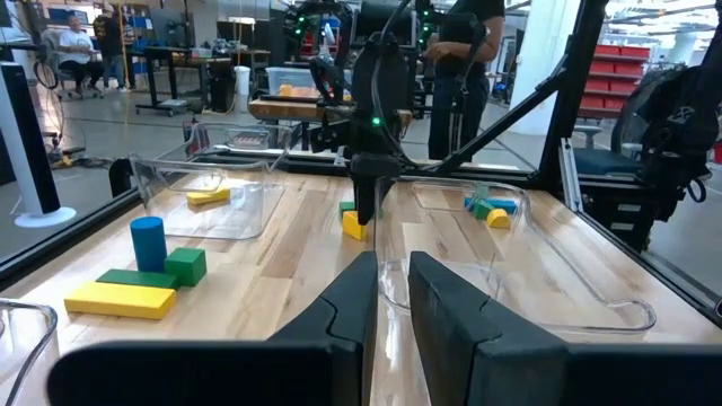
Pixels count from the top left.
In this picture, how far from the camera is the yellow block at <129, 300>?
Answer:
33.0 cm.
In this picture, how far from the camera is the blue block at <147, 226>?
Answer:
36.7 cm.
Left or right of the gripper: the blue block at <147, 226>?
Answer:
Left.
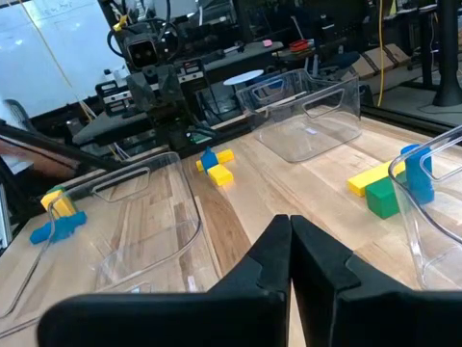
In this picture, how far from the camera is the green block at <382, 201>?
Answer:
34.4 cm.
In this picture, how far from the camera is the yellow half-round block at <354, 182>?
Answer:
41.0 cm.
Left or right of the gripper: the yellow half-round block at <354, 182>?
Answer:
Right.
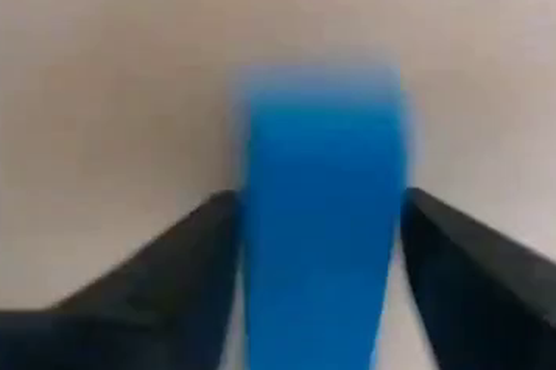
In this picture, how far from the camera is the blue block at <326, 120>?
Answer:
8.3 cm.
